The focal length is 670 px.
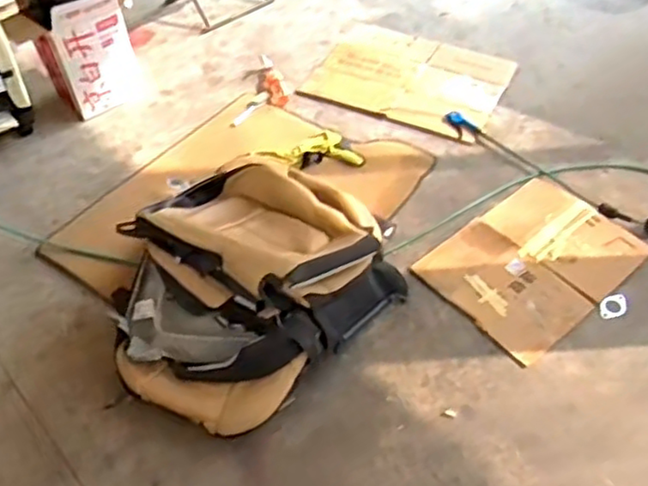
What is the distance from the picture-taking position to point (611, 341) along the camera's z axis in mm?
1958

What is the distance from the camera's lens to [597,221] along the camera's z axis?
6.898 ft

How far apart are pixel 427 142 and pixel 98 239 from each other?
3.861 ft

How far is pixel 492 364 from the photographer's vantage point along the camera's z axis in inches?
72.94

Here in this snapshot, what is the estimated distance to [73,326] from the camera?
2.026 m

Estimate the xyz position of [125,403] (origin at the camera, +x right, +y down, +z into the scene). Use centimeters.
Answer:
(-54.3, 43.9, 185.9)

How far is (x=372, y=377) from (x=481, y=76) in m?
1.288

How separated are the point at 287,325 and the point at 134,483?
1.805 ft

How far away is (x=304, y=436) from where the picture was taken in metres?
1.740

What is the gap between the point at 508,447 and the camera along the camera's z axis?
1.709 m

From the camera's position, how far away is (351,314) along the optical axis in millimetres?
1878

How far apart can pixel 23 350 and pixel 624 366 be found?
170.9cm

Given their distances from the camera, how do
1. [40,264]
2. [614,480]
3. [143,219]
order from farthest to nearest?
1. [40,264]
2. [143,219]
3. [614,480]

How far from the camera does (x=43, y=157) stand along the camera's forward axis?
8.059 feet

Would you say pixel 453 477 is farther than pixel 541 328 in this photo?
No

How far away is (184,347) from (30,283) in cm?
67.6

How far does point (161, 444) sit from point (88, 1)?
1.479 meters

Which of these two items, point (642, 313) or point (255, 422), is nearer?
point (255, 422)

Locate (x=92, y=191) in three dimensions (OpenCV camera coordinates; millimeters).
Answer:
(-841, -189, 2466)

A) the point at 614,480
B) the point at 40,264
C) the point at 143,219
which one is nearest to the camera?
the point at 614,480

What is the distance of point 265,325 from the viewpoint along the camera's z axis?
171.8cm

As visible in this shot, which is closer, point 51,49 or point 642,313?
point 642,313

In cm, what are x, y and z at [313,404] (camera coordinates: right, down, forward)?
(-2.7, 42.8, 176.8)
